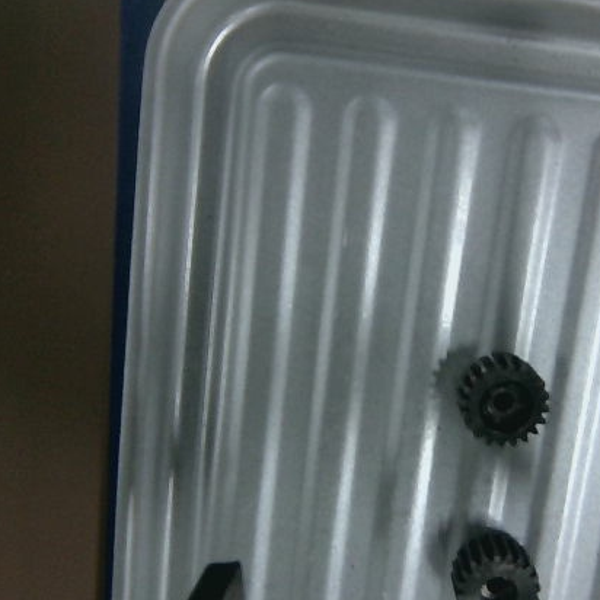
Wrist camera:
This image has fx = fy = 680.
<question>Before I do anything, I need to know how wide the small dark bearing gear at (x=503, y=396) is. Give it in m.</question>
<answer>0.021 m.</answer>
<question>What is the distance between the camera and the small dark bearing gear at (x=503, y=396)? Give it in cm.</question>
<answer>16.4 cm.</answer>
